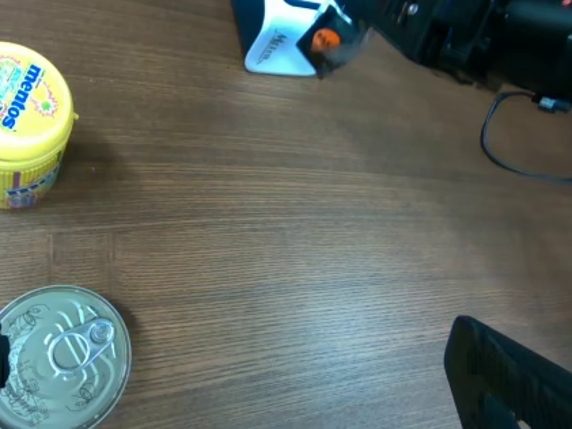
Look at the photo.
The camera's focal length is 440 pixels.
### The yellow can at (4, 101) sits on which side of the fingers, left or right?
The yellow can at (4, 101) lies to the gripper's left.

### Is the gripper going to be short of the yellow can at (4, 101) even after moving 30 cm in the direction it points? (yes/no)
no

